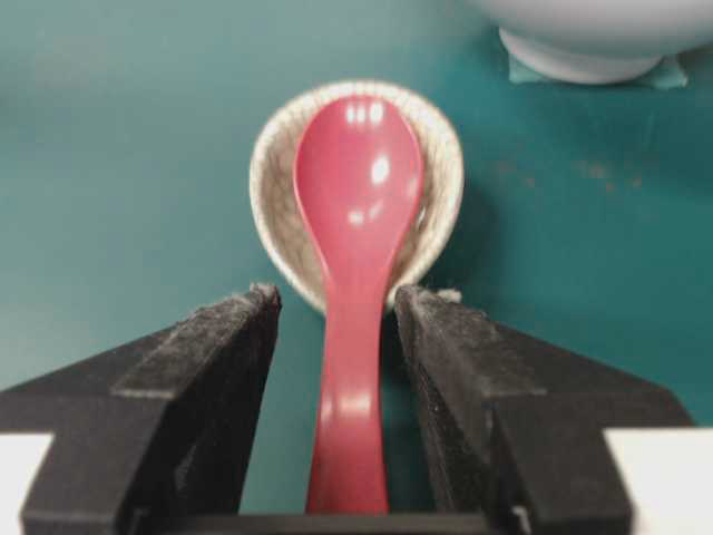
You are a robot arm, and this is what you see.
<question>Compute the depth of the surface at (572, 273) in camera coordinates. Tell me briefly.</question>
<answer>I'd say 22.4 centimetres.</answer>
<question>How far does the camera sit from the surface at (69, 241)? Tell me briefly.</question>
<answer>Approximately 23.6 centimetres.</answer>
<question>What's the range from the camera to the spoon at (357, 190)? Tell me briefly.</question>
<answer>Depth: 21.7 centimetres.</answer>
<question>Need depth of the surface at (175, 184) from the camera. Tell me briefly.</question>
<answer>Its depth is about 25.1 centimetres.</answer>
<question>Does the gap between the lens and the surface at (339, 120) exceed 40 centimetres? (Y/N)</question>
<answer>N</answer>
<question>Guess how far the surface at (677, 180) is from the lens. Tell me briefly.</question>
<answer>24.7 centimetres from the camera.</answer>
<question>how far is it the surface at (69, 241) to the surface at (175, 184)
Tell me briefly.</question>
<answer>It's about 4.0 centimetres.</answer>
<question>Tell me the distance between the camera and the surface at (502, 289). Tell me briefly.</question>
<answer>I'd estimate 22.1 centimetres.</answer>
